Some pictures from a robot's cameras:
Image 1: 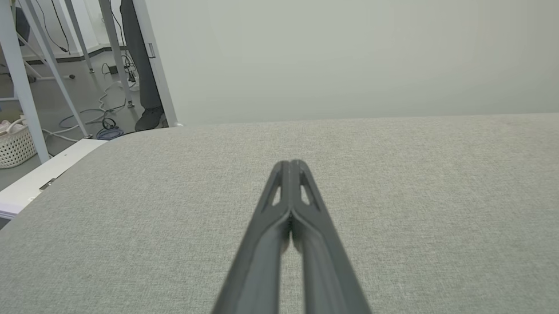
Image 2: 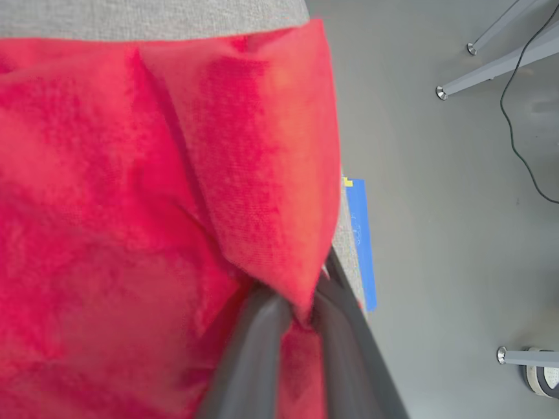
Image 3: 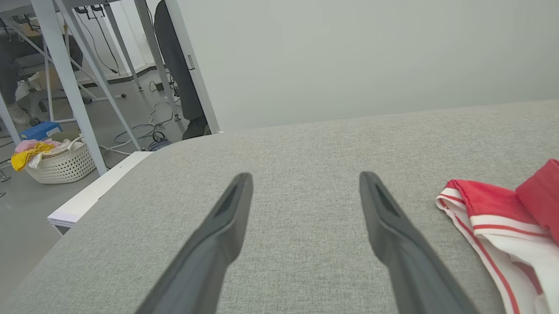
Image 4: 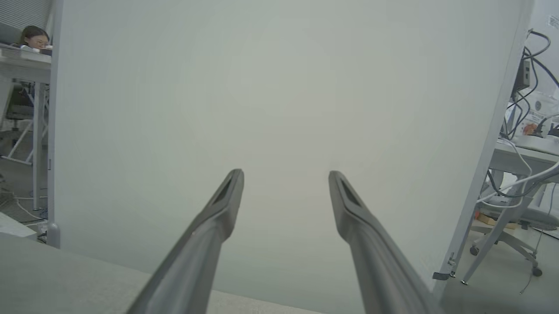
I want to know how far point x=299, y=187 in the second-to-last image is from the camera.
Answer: 307 millimetres.
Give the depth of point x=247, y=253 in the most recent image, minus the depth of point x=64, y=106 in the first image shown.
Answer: -1104 millimetres.
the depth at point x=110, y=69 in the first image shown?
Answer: 2198 millimetres.
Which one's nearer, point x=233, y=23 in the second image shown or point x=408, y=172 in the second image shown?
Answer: Point x=233, y=23 in the second image shown.
